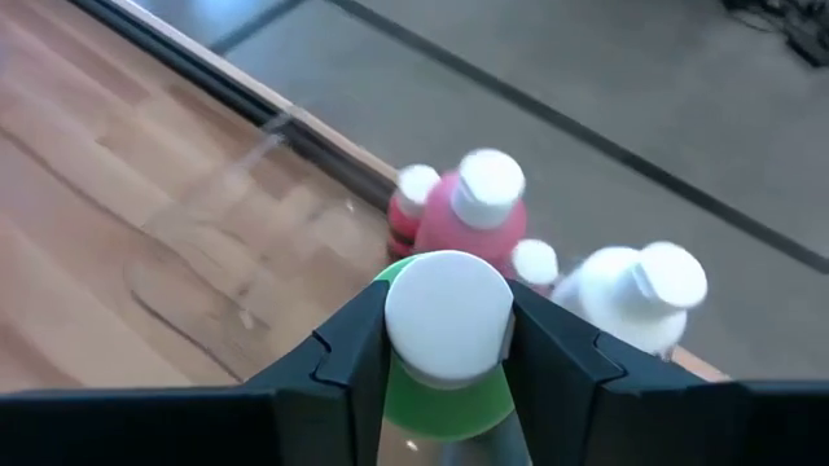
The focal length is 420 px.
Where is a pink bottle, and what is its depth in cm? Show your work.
Location: (473, 224)
Edges: (431, 194), (525, 217)
Apparent span = √((525 - 431)² + (217 - 194)²) = 97 px
Real span ≈ 4.6 cm
Distance = focal length · real span / apparent span = 420 · 4.6 / 97 = 19.9 cm
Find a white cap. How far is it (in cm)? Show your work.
Location: (487, 193)
Edges: (468, 224), (503, 154)
Apparent span = √((503 - 468)² + (224 - 154)²) = 78 px
Real span ≈ 3.4 cm
Distance = focal length · real span / apparent span = 420 · 3.4 / 78 = 18.3 cm
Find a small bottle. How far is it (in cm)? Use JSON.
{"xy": [635, 289], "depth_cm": 16.6}
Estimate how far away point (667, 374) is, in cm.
6.2
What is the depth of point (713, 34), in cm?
194.4
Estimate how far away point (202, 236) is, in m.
0.329
